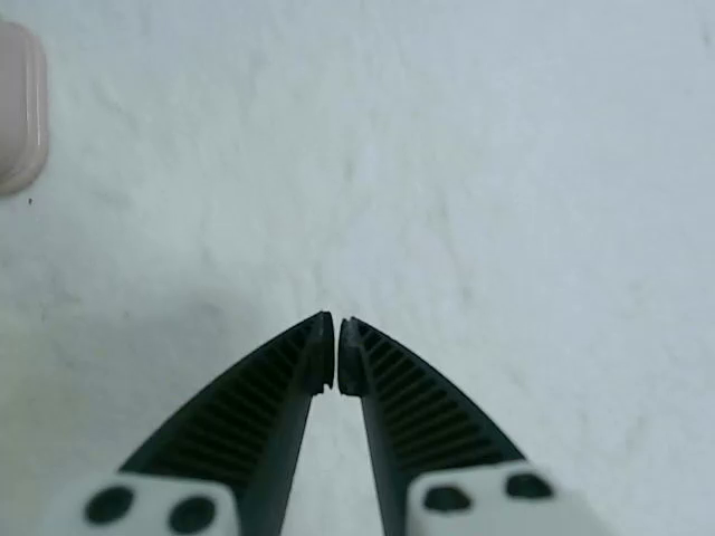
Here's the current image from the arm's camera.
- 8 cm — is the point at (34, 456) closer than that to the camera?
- No.
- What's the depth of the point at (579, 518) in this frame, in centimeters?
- Estimated at 7.1 cm.
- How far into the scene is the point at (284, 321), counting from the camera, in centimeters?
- Looks like 19.5 cm.
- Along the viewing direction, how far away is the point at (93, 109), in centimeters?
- I'd say 20.9 cm.
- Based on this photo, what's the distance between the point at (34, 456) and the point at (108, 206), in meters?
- Looks like 0.096 m.
